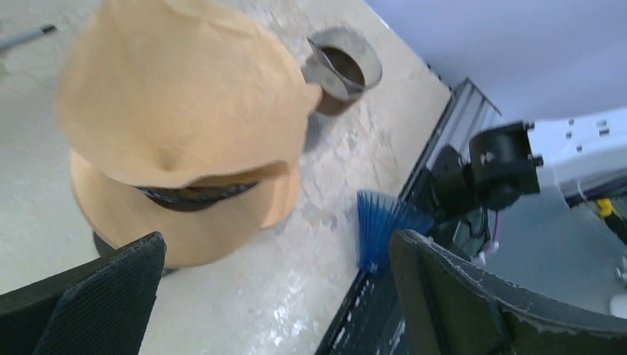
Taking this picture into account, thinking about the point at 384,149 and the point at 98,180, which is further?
the point at 384,149

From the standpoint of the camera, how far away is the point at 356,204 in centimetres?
47.5

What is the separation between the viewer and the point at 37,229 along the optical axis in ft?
0.965

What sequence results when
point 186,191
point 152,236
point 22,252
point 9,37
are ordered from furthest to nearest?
point 9,37
point 22,252
point 186,191
point 152,236

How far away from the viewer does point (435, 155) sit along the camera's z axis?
0.590 meters

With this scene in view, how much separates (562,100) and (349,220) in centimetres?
47.7

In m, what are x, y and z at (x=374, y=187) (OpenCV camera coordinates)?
(0.080, 0.013, 0.502)

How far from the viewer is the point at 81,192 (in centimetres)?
19.2

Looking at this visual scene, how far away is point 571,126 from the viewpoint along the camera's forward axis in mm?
405

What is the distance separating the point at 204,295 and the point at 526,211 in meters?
0.568

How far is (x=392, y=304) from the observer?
1.433 ft

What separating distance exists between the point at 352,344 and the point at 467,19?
0.565 m

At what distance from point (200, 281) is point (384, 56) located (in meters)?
0.471

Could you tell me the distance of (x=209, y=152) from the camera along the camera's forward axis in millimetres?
217

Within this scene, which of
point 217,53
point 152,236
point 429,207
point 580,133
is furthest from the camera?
point 429,207

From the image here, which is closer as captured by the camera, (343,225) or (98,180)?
(98,180)

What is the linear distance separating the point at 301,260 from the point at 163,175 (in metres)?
0.280

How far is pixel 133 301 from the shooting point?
0.371 feet

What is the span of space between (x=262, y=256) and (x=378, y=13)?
546 millimetres

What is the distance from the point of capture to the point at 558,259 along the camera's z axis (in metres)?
0.652

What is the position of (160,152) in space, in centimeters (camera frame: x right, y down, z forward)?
(-8.9, -1.4, 21.6)

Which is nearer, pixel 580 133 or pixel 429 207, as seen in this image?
pixel 580 133

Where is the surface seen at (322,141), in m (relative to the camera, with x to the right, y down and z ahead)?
(0.011, -0.046, 0.485)
